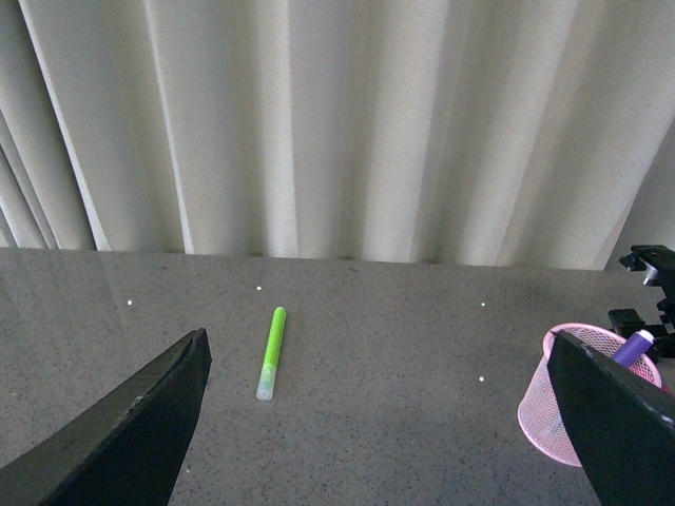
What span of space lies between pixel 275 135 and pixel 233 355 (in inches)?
11.33

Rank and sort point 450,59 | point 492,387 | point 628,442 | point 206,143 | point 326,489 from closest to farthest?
point 628,442 → point 326,489 → point 492,387 → point 450,59 → point 206,143

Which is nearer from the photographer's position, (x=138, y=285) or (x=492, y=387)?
(x=492, y=387)

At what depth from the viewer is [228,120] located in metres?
0.566

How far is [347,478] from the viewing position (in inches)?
14.25

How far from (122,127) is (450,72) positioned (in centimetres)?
43.8

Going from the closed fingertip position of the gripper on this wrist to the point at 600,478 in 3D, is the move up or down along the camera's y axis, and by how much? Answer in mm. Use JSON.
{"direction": "down", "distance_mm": 23}

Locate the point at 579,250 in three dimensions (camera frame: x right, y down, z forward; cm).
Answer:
(38.1, -1.3, 65.8)

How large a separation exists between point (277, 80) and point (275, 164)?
0.374ft

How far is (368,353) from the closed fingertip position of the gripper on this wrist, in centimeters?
39.9

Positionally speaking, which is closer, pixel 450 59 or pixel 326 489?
pixel 326 489

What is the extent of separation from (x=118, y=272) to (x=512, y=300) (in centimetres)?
56.3

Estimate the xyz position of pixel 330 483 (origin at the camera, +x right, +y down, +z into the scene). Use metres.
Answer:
(-0.006, 0.192, 0.358)

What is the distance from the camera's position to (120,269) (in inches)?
24.19

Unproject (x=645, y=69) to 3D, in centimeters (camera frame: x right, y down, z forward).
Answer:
(37.9, -23.3, 51.3)

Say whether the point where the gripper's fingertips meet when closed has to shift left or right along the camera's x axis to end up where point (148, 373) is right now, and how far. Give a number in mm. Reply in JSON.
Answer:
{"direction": "left", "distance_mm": 45}

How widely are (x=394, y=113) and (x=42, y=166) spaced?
48.3 cm

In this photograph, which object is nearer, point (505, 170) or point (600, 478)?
point (600, 478)

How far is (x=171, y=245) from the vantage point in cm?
69.7

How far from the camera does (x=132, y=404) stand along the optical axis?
2.83 inches

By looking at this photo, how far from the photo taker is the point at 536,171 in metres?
0.594

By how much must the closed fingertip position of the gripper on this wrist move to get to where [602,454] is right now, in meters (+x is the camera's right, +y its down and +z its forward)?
(0.044, 0.017, -0.019)

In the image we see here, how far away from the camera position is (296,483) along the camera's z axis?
0.356 m

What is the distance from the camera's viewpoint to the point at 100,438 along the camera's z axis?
0.064 m

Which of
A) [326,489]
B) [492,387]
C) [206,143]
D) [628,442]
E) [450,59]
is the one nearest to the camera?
[628,442]

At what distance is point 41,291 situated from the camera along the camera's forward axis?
0.563 m

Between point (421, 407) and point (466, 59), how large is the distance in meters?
0.426
